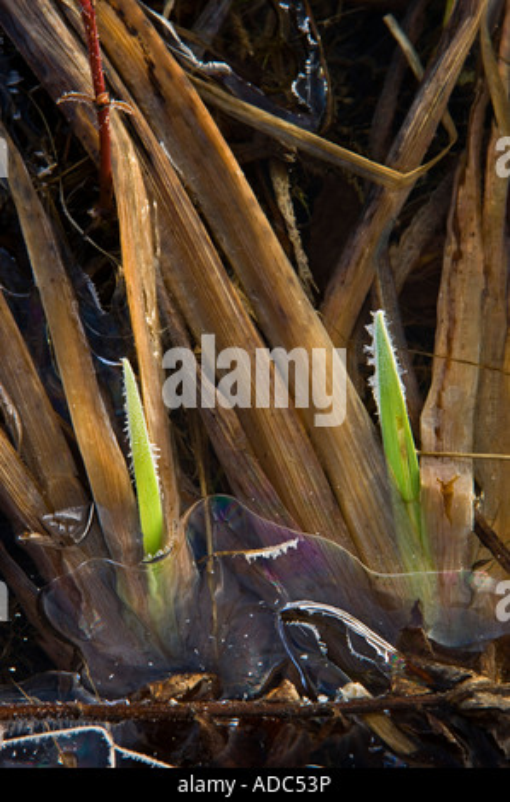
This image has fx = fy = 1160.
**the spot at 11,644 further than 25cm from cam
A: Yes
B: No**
A

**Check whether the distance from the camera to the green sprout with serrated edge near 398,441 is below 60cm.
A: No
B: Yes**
B

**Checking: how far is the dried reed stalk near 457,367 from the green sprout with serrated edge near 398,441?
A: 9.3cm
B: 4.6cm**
B

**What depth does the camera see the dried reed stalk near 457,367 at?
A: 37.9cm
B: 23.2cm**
A

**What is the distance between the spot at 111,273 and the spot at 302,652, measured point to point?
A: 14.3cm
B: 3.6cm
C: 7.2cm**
A

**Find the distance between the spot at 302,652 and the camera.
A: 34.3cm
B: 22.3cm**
A

